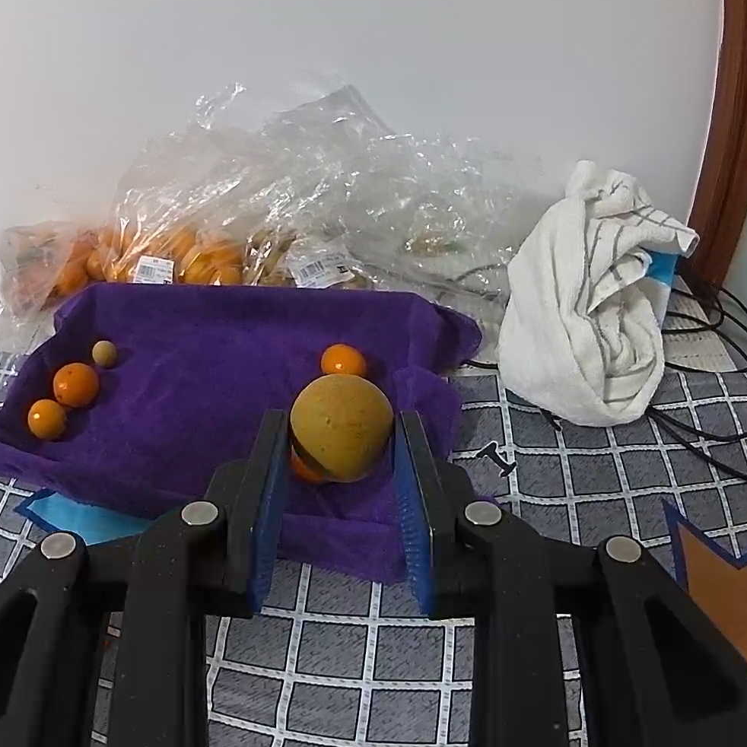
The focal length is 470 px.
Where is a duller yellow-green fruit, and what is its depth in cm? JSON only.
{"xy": [341, 425], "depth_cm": 11.3}
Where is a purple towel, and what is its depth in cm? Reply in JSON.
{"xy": [218, 351], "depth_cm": 39.7}
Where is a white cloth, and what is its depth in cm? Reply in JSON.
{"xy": [591, 306], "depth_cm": 30.7}
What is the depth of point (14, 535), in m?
0.261
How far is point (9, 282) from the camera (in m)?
0.431
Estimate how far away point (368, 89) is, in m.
0.441
